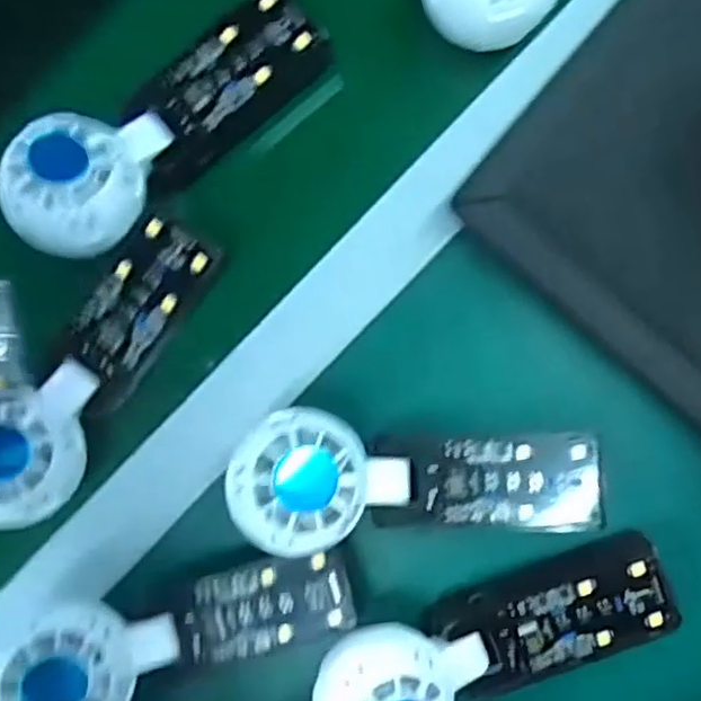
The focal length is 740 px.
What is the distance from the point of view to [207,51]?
1.205 feet

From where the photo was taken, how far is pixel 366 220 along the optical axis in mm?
363

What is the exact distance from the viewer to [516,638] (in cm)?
33.2

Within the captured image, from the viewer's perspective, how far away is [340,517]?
0.318 meters

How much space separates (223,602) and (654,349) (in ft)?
0.777

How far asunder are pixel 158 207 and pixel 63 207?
4.3cm

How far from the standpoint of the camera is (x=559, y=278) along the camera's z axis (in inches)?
13.61

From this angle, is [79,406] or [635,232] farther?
[79,406]

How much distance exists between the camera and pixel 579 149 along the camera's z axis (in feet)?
1.093

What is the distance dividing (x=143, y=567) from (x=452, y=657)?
0.534 ft

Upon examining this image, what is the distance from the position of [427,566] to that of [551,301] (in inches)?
5.61

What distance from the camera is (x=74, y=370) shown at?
14.53 inches

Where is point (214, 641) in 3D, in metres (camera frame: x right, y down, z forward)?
(-0.064, 0.137, 0.346)

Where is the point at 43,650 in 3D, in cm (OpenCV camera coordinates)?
(-13.6, 13.3, 32.8)

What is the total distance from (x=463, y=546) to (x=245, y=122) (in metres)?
0.233

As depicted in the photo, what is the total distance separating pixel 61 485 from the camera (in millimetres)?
355

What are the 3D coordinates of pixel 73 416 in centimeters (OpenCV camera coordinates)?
(-13.4, 3.2, 36.2)

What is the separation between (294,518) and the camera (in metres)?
0.313

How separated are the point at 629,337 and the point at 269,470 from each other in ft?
0.589

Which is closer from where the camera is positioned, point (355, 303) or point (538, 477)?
point (538, 477)
